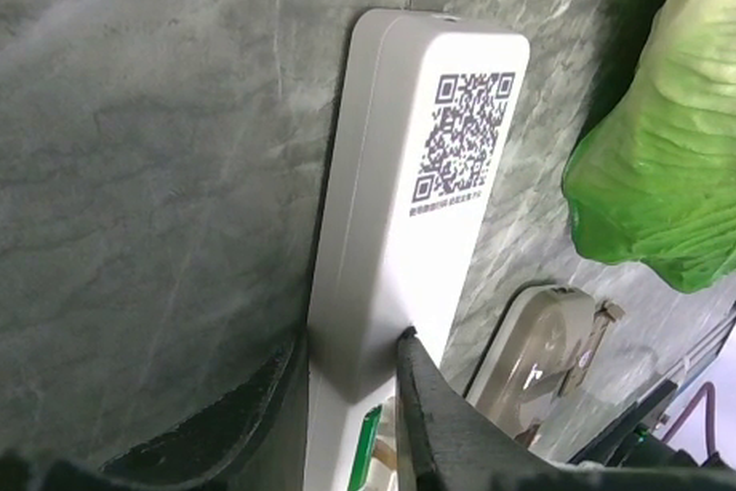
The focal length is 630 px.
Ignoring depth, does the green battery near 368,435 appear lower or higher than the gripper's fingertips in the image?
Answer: lower
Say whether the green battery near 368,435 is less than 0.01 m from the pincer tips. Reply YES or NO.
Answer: NO
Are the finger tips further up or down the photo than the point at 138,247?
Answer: down
